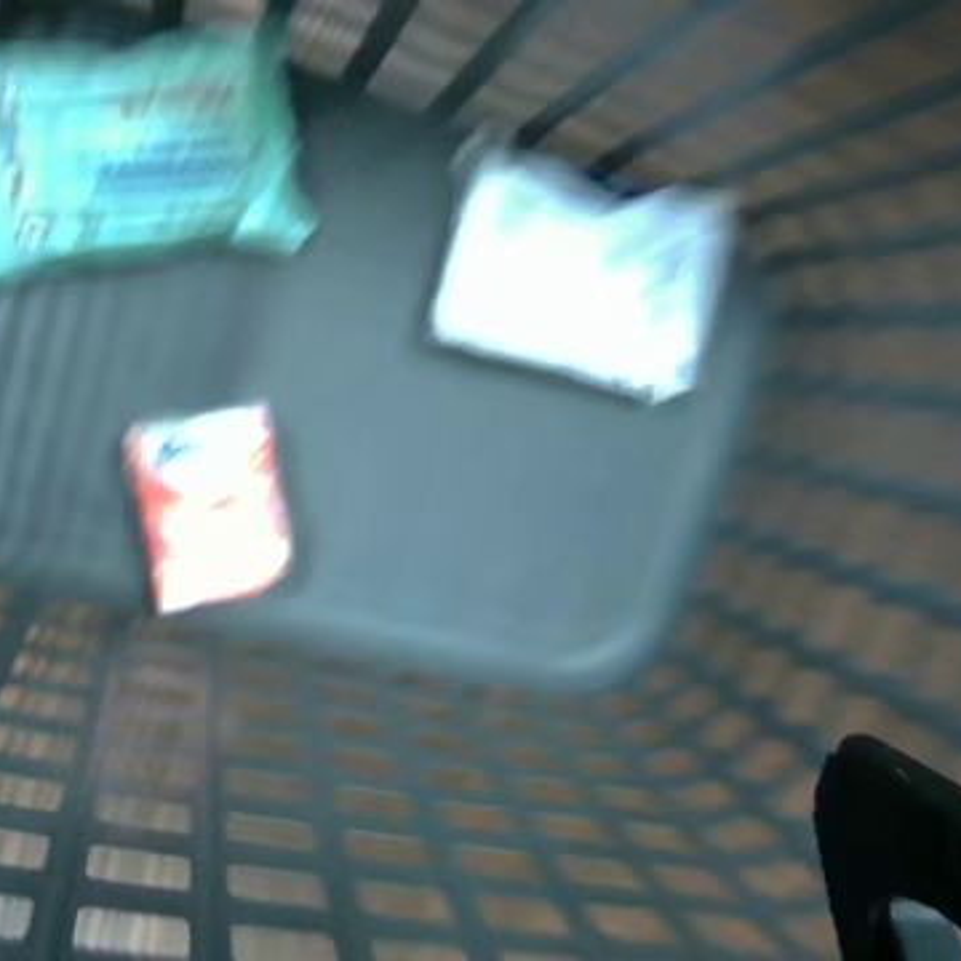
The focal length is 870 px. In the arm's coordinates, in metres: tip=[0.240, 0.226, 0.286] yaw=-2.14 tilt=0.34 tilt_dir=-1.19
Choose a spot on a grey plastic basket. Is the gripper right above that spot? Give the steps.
Grey plastic basket: pixel (463, 756)
Where the gripper would land: (248, 450)
Error right in the picture ≈ 0.072 m
Error up in the picture ≈ -0.105 m
Picture right, in the arm's axes = (cos(yaw), sin(yaw)) = (cos(-2.14), sin(-2.14)) = (-0.539, -0.842)
Picture up, in the arm's axes = (-sin(yaw), cos(yaw)) = (0.842, -0.539)
Move = error right × picture right + error up × picture up = 0.072 × (-0.539, -0.842) + (-0.105) × (0.842, -0.539) = (-0.127, -0.004) m
Goal = tip + move = (0.240, 0.226) + (-0.127, -0.004) = (0.113, 0.222) m
Length of the move = √((-0.127)² + (-0.004)²) = 0.127 m
Lined up (within 0.02 m)? 0.127 ≥ 0.02, so no
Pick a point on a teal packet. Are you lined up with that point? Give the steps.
Teal packet: pixel (118, 148)
Where the gripper would land: (248, 450)
Error right in the picture ≈ -0.043 m
Error up in the picture ≈ 0.110 m
Picture right, in the arm's axes = (cos(yaw), sin(yaw)) = (cos(-2.14), sin(-2.14)) = (-0.539, -0.842)
Picture up, in the arm's axes = (-sin(yaw), cos(yaw)) = (0.842, -0.539)
Move = error right × picture right + error up × picture up = -0.043 × (-0.539, -0.842) + 0.110 × (0.842, -0.539) = (0.116, -0.023) m
Goal = tip + move = (0.240, 0.226) + (0.116, -0.023) = (0.356, 0.203) m
Length of the move = √(0.116² + (-0.023)²) = 0.118 m
Lined up (within 0.02 m)? 0.118 ≥ 0.02, so no
